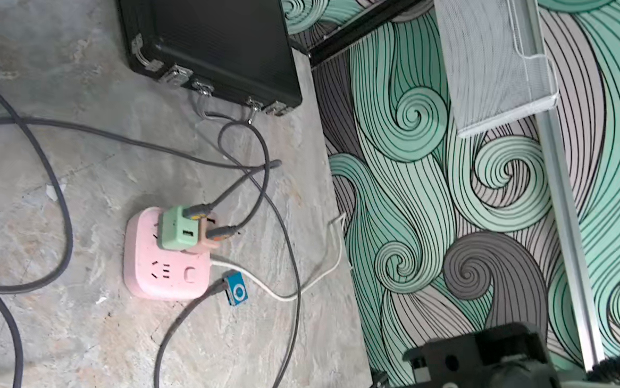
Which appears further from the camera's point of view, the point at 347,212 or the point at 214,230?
the point at 347,212

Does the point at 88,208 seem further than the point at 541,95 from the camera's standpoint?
No

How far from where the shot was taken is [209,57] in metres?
0.50

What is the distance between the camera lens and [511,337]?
6.01 inches

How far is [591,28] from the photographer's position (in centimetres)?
63.7

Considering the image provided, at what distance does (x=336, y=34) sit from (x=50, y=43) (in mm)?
612

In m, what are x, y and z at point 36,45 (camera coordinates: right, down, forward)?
(-0.283, -0.141, 0.388)

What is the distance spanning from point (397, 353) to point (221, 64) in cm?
66.5

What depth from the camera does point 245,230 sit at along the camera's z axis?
55.8cm

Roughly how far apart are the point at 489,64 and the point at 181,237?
56.8 centimetres

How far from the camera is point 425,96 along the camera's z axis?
78.1cm

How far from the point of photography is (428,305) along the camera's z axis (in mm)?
760

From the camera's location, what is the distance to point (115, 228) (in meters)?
0.40

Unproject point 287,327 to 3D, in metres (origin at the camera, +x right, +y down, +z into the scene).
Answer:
(-0.038, 0.209, 0.572)

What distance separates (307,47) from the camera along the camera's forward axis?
35.98 inches

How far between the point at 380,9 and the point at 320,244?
48.6cm

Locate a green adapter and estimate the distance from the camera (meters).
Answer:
[177, 231], 0.375 meters

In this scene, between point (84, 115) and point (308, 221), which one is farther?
point (308, 221)

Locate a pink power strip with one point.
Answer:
(159, 264)
